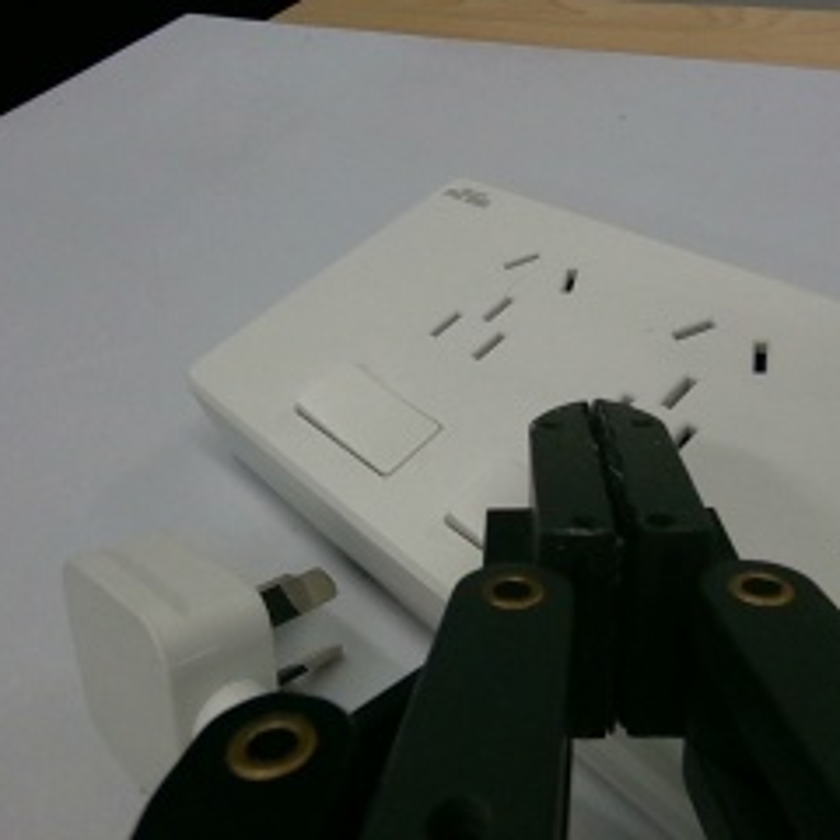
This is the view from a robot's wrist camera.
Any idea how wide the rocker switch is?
about 0.015 metres
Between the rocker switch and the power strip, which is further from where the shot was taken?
the rocker switch
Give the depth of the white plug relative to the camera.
about 0.101 metres
